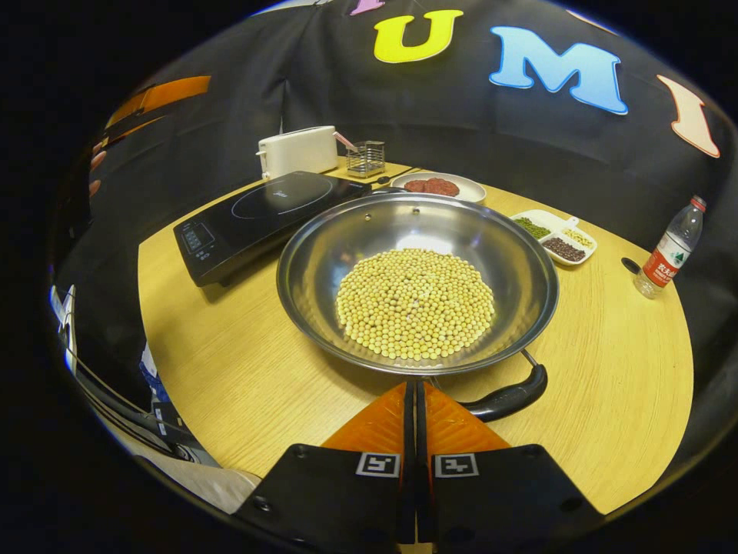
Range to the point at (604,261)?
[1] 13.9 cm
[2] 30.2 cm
2
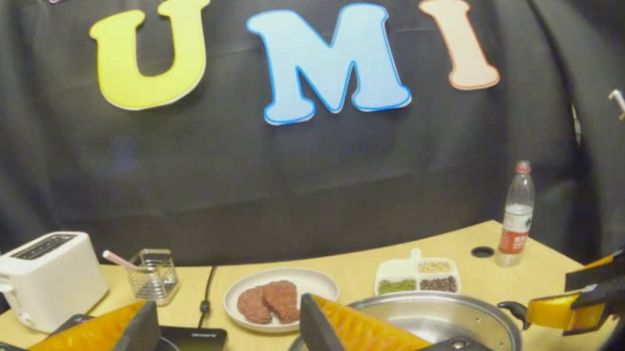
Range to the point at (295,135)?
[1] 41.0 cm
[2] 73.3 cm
2
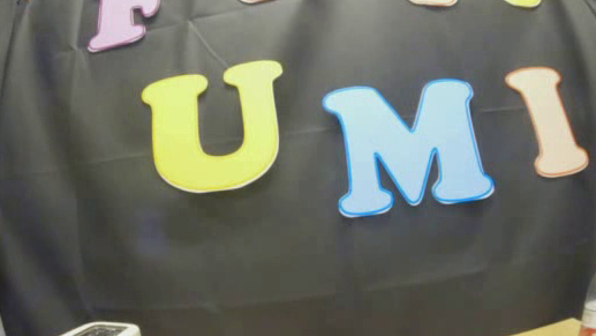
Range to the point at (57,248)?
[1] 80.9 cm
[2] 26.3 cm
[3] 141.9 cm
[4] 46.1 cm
1
